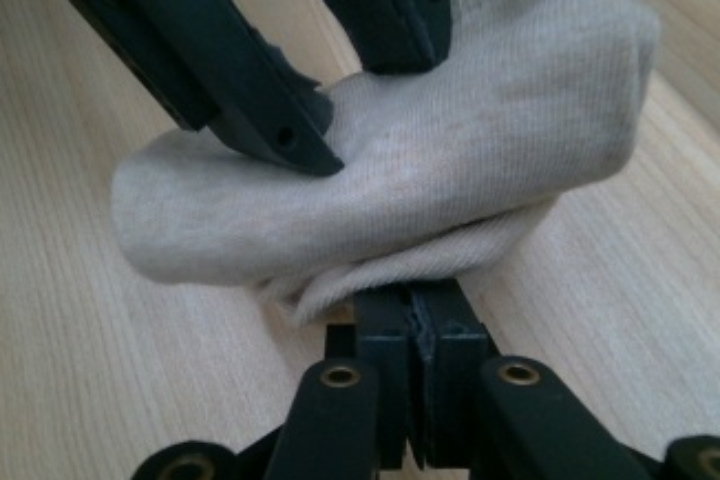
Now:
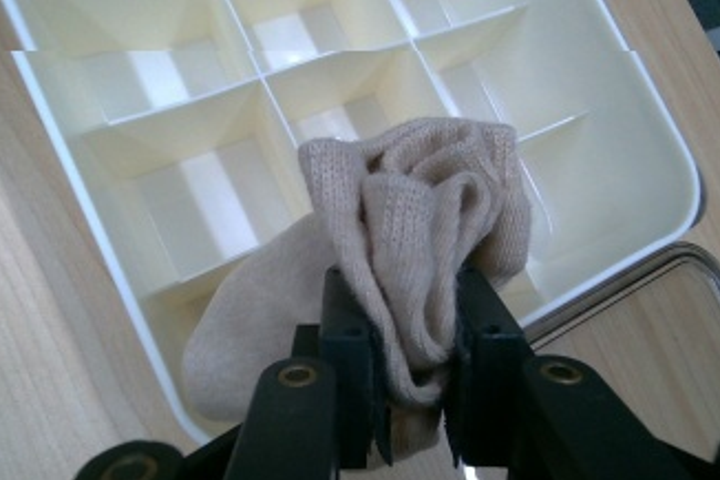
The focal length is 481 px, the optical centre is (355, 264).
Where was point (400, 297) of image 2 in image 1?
moved
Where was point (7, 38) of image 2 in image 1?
out of view
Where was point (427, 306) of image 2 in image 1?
moved
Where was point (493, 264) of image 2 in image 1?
on the gripper
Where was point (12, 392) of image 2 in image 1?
[688, 257]
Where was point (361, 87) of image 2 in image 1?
out of view
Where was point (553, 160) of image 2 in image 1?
out of view
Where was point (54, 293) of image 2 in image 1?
[696, 112]
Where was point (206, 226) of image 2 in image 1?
out of view
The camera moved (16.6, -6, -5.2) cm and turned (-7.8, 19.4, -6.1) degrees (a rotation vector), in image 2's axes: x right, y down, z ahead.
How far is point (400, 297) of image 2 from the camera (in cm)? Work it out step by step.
Same point in image 1: it moved, so can't triangulate
Estimated depth ≈ 8.1 cm
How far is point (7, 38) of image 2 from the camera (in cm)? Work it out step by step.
Same point in image 1: out of view, so can't triangulate
Estimated depth ≈ 20.1 cm
